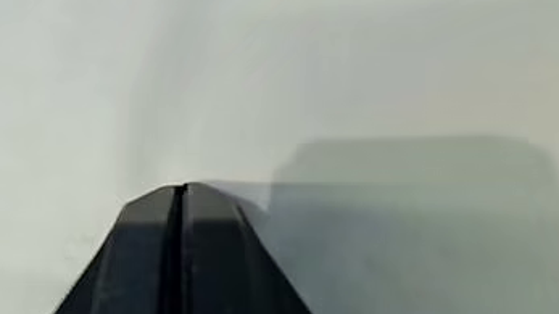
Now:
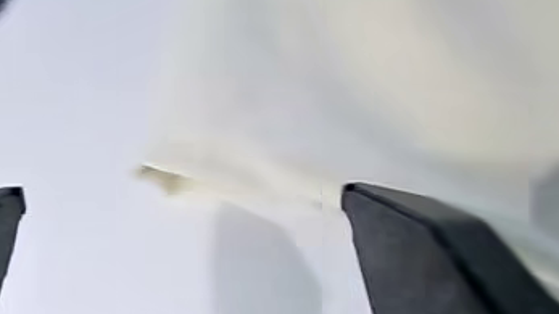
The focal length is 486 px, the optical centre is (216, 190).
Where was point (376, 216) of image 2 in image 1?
on the gripper
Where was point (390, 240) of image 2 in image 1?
on the gripper
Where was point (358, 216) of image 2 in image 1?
on the gripper
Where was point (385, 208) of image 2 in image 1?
on the gripper
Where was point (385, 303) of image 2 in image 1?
on the gripper
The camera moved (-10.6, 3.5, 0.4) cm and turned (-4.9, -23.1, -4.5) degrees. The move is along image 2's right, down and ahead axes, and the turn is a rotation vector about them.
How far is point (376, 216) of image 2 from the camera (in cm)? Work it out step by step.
Same point in image 1: it moves with the camera, so can't triangulate
Estimated depth ≈ 8.6 cm
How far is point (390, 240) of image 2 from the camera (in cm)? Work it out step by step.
Same point in image 1: it moves with the camera, so can't triangulate
Estimated depth ≈ 8.0 cm
